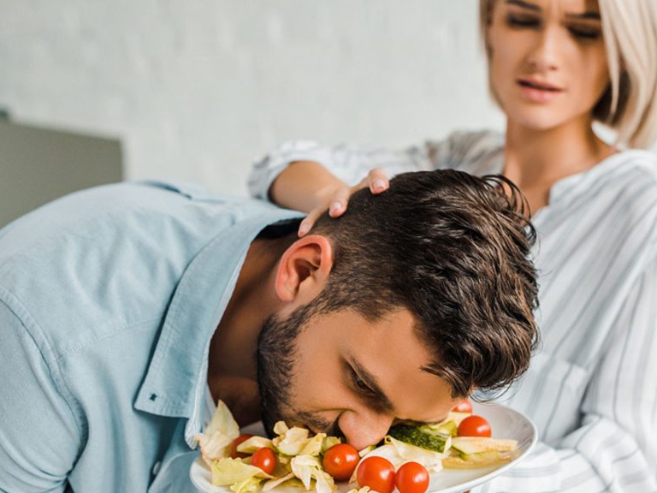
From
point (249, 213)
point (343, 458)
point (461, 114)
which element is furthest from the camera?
point (461, 114)

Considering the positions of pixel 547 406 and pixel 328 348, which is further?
pixel 547 406

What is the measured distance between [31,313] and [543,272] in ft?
2.78

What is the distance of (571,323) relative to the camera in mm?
1343

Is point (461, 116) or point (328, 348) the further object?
point (461, 116)

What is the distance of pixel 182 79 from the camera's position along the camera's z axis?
327 cm

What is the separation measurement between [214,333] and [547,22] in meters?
0.82

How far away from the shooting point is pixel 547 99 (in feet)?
4.82

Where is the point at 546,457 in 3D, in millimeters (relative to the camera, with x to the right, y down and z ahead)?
(305, 295, 1112)

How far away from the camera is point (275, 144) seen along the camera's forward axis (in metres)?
3.10

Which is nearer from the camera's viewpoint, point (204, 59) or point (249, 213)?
point (249, 213)

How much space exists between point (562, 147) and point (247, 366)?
2.65 feet

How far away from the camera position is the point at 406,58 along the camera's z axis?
2.88 metres

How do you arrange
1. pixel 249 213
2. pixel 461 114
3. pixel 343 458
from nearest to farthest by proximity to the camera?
1. pixel 343 458
2. pixel 249 213
3. pixel 461 114

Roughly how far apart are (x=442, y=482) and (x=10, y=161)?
2309 mm

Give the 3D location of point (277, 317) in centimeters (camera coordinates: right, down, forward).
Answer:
(-6, 9, 102)

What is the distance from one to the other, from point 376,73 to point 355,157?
136cm

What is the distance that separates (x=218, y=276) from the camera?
1.05 meters

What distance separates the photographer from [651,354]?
1.25 m

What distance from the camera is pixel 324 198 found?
1.27 m

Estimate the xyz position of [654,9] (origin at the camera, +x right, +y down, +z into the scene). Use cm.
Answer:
(58, -42, 141)

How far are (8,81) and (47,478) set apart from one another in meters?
2.98

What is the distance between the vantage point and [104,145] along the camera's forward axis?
10.6ft
